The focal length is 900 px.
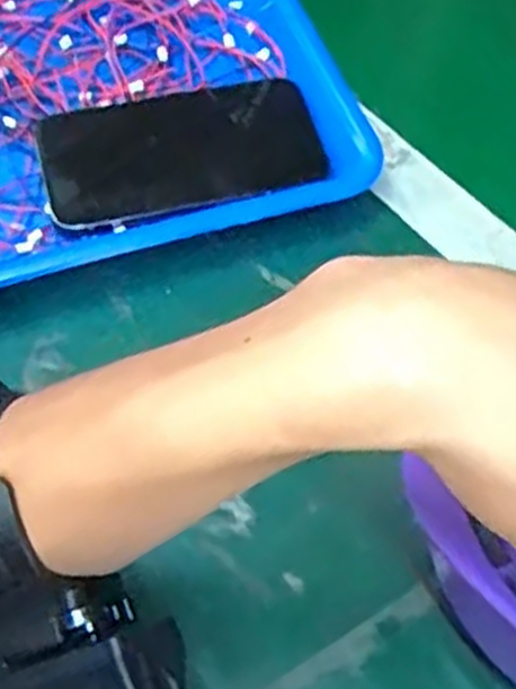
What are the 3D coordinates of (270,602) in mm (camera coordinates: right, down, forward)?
(4, 94, 359)

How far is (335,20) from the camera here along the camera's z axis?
1.037 m

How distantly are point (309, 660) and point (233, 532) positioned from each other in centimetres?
5.3

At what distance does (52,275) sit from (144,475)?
0.640 feet

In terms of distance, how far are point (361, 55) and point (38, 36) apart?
2.146 feet

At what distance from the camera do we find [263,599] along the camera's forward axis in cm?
35.9

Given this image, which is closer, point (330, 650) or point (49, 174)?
point (330, 650)

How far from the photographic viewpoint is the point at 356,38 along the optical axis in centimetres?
104.3

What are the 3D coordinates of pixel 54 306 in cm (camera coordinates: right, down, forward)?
(-9.6, -1.8, 42.2)

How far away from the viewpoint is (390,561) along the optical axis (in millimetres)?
372

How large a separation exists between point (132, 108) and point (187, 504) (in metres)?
0.268

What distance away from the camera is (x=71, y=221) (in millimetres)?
432

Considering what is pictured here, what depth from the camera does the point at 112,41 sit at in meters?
0.482

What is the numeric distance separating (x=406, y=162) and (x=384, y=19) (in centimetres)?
61.4

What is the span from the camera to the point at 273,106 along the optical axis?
0.462 meters

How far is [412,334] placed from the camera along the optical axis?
0.211 m

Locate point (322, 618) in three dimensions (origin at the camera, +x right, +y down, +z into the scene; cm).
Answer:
(2.2, 9.8, 35.7)

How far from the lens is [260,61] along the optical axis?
1.613 feet

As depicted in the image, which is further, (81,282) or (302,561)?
(81,282)
